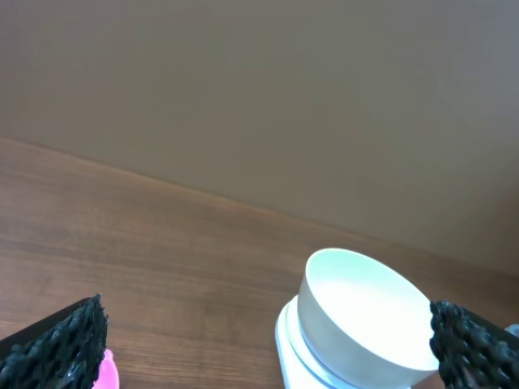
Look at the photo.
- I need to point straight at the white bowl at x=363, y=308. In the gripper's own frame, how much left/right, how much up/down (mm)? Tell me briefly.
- Move 109 millimeters right and 246 millimeters down.
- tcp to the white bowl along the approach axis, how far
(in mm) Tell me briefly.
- The white bowl: 259 millimeters.
